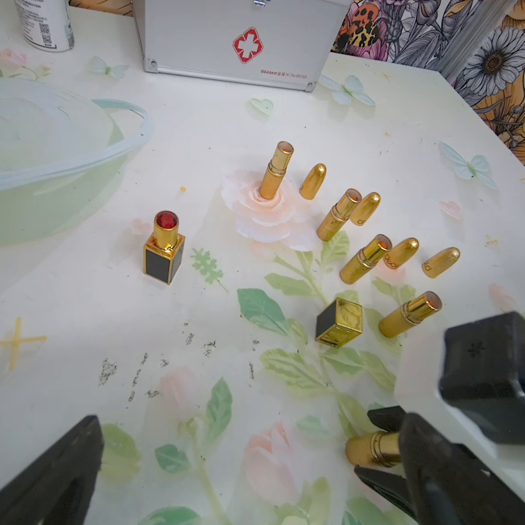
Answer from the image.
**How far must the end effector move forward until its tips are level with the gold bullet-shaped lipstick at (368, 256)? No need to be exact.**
7 in

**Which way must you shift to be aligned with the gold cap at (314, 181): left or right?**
Right

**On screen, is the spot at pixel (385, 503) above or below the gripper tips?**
Below

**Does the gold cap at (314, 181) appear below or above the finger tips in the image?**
Above

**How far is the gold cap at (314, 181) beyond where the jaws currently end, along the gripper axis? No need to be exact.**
11 in

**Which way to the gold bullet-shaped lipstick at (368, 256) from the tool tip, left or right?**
Right

